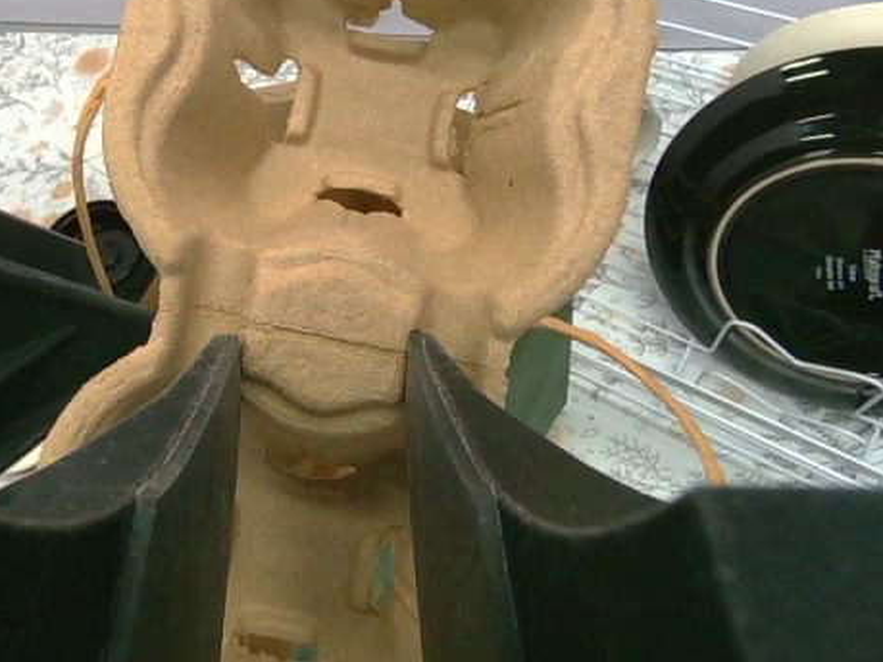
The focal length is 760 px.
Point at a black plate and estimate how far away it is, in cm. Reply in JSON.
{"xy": [797, 210], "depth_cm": 38.8}
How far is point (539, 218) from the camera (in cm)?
15.1
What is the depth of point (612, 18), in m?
0.14
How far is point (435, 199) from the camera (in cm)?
18.4
